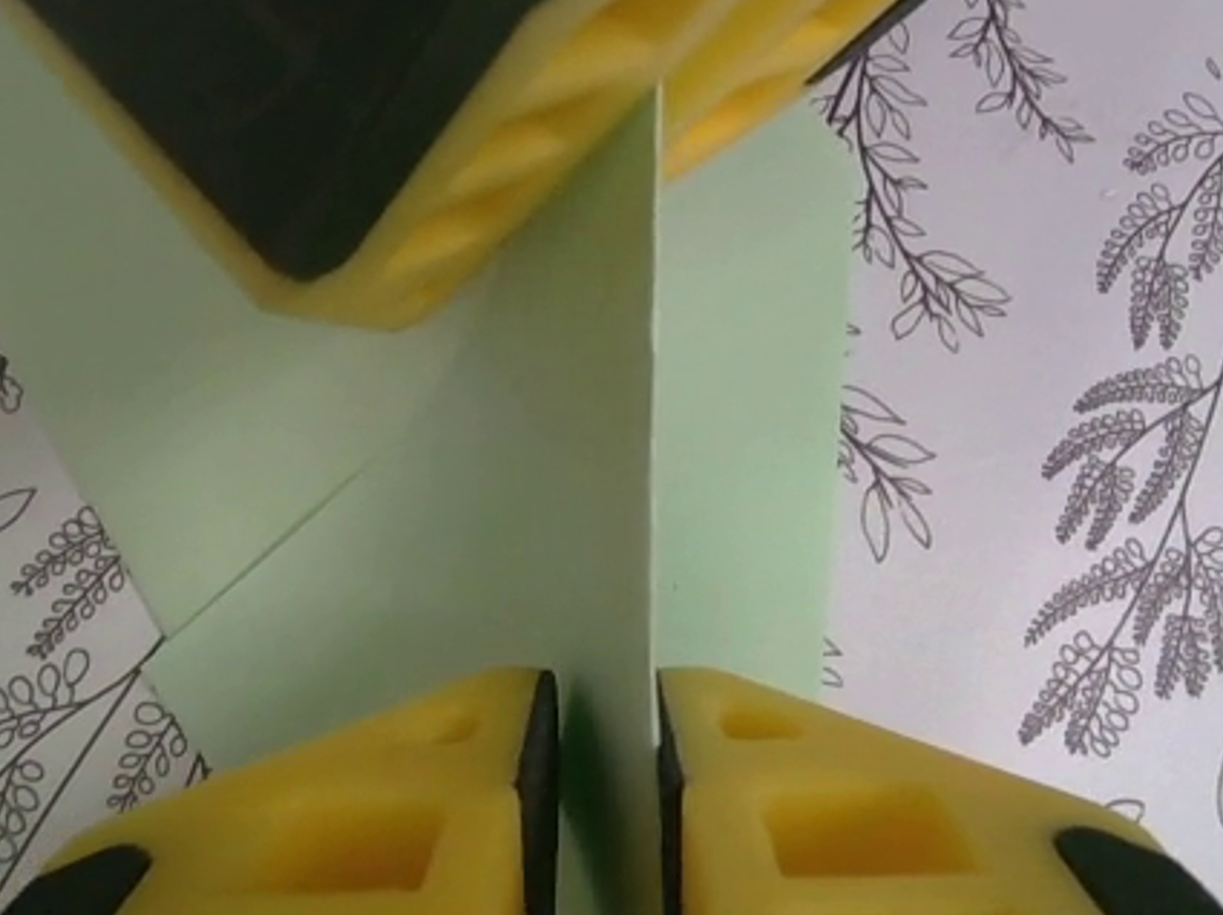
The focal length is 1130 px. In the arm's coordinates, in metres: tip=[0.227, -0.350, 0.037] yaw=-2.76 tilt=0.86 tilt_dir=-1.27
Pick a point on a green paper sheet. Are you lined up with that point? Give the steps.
Green paper sheet: at (513, 565)
Where the gripper would land, going straight down: (601, 717)
Gap right in the picture ≈ -0.007 m
Gap up in the picture ≈ 0.015 m
Picture right, in the arm's axes = (cos(yaw), sin(yaw)) = (cos(-2.76), sin(-2.76)) = (-0.928, -0.372)
Picture up, in the arm's axes = (-sin(yaw), cos(yaw)) = (0.372, -0.928)
Move = gap right × picture right + gap up × picture up = -0.007 × (-0.928, -0.372) + 0.015 × (0.372, -0.928) = (0.012, -0.011) m
New position = tip + move = (0.227, -0.350) + (0.012, -0.011) = (0.239, -0.361) m
Distance to move = √(0.012² + (-0.011)²) = 0.016 m
Lined up (within 0.02 m)? 0.016 < 0.02, so yes
